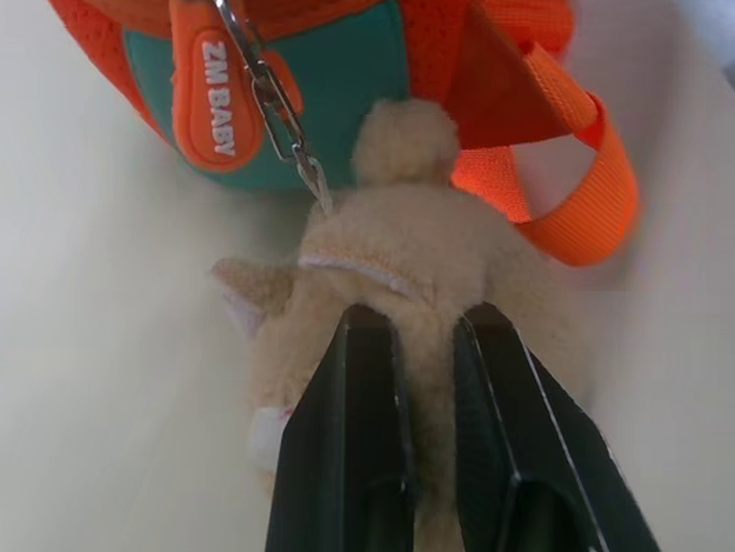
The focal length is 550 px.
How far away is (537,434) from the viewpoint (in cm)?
6.5

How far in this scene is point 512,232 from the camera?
0.373ft

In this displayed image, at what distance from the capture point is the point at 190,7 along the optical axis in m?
0.09

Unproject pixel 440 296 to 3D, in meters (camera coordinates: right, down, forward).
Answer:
(0.012, 0.003, 0.088)

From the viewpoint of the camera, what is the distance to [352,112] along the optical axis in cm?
12.0

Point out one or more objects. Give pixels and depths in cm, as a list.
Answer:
- tan plush toy (422, 284): 8.9 cm

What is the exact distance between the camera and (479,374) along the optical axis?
0.235ft

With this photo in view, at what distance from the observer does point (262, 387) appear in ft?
0.32

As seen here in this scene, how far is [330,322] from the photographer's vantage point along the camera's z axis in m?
0.09

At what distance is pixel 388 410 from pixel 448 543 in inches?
1.12

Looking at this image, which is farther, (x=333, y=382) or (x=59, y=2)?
(x=59, y=2)

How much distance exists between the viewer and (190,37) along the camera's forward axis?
92 mm

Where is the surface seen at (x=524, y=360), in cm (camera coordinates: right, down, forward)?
(2.1, 1.2, 7.4)

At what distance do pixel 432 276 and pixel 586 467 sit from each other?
0.125 ft

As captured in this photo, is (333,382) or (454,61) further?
(454,61)

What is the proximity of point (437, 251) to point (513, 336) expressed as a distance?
0.02 metres

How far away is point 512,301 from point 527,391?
3.8cm
